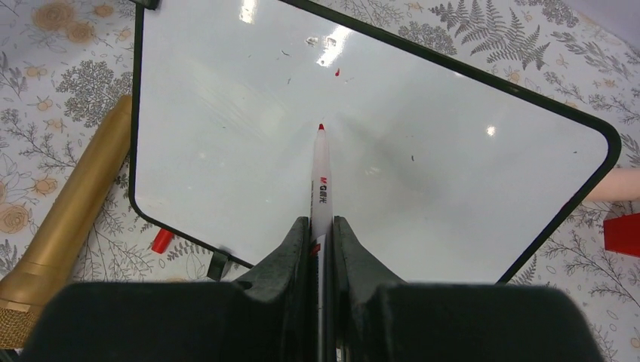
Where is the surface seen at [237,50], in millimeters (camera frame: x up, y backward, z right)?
(82, -198, -52)

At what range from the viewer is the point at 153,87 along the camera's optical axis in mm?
225

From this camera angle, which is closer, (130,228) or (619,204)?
(130,228)

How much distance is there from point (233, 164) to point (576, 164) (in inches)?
8.40

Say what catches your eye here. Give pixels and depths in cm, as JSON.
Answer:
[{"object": "white marker", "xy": [321, 177], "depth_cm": 15.4}, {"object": "red cap", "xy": [161, 240], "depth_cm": 30.2}]

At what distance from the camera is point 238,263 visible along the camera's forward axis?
0.925 ft

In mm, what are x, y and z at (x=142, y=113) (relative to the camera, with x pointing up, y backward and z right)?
(52, -237, -133)

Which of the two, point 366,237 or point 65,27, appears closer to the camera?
point 366,237

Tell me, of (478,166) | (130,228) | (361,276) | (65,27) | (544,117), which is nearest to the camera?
(361,276)

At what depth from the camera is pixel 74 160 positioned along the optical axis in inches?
12.94

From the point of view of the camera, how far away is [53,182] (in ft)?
1.051

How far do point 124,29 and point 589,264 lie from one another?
0.571 meters

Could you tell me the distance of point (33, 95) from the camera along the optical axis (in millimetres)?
348

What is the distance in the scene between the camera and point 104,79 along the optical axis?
35.9 cm

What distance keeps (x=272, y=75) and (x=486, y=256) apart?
18.3 centimetres

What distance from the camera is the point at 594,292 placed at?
31.7 centimetres

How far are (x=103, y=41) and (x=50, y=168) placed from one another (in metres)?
0.160

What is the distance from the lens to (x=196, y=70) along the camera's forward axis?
8.33 inches
